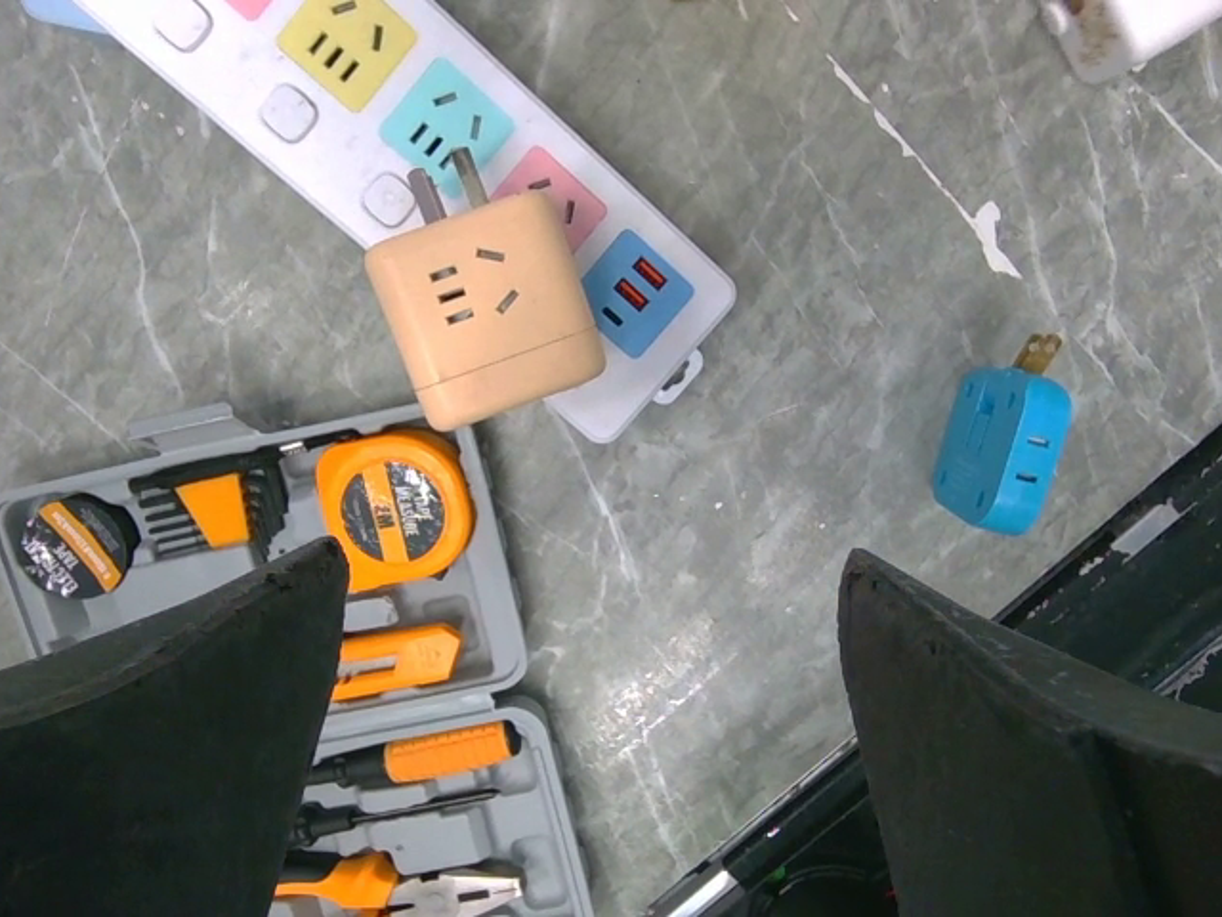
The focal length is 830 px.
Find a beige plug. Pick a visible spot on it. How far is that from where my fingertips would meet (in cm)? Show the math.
Where the fingertips would meet: at (592, 560), depth ≈ 14.9 cm
Beige plug: at (478, 287), depth ≈ 23.5 cm
Ahead = object depth − fingertip depth = 23.5 − 14.9 = 8.6 cm
Right of the fingertips ≈ -3.6 cm
Down from the fingertips ≈ -6.8 cm
Distance = √(ahead² + right² + down²) = √(8.6² + (-3.6)² + (-6.8)²) = 11.5 cm
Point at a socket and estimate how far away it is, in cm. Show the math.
Pixel: (445, 119)
Edges: (407, 93), (488, 161)
Apparent span = √((488 − 407)² + (161 − 93)²) = 106 px
Physical span ≈ 3.4 cm
Depth = focal length × physical span / apparent span = 830 × 3.4 / 106 = 26.6 cm
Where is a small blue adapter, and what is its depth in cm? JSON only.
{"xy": [1012, 405], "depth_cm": 28.0}
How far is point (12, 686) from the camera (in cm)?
8.0
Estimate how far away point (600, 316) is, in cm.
29.7
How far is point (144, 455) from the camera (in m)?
0.345
